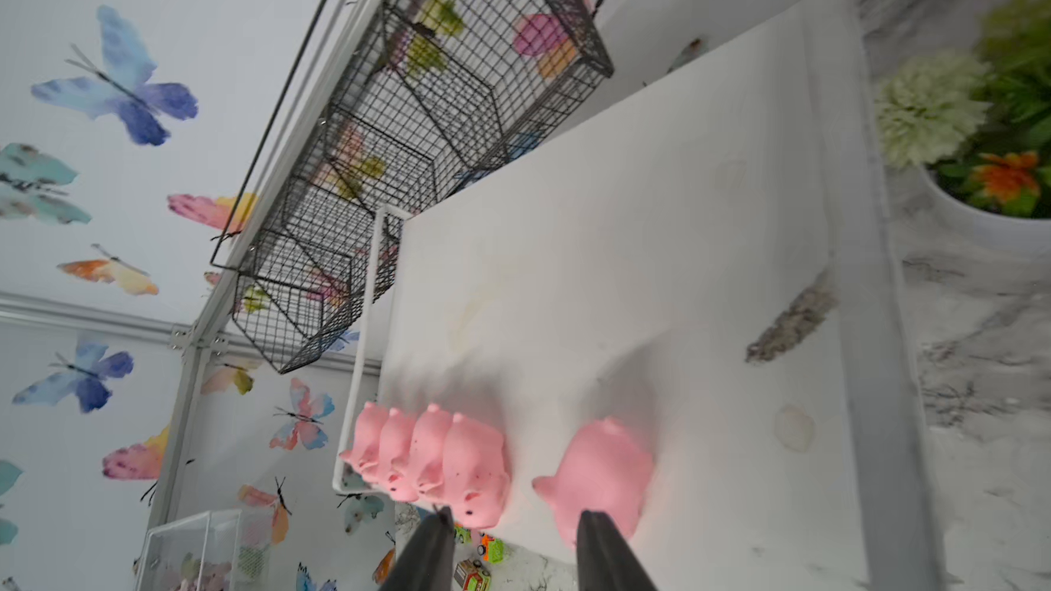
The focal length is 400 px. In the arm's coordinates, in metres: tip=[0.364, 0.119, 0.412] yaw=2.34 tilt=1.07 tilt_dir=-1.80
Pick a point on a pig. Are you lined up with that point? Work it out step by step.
Pig: at (605, 470)
Spot straight below the gripper: (650, 520)
Offset right in the picture: about -0.003 m
Offset up in the picture: about 0.016 m
Picture right, in the arm's axes = (cos(yaw), sin(yaw)) = (cos(2.34), sin(2.34)) = (-0.696, 0.718)
Picture up, in the arm's axes = (-sin(yaw), cos(yaw)) = (-0.718, -0.696)
Move = offset right * picture right + offset up * picture up = -0.003 * (-0.696, 0.718) + 0.016 * (-0.718, -0.696) = (-0.009, -0.013) m
New position = tip + move = (0.364, 0.119) + (-0.009, -0.013) = (0.355, 0.106) m
Distance to move = sqrt((-0.009)^2 + (-0.013)^2) = 0.016 m
Lined up (within 0.02 m)? 0.016 < 0.02, so yes
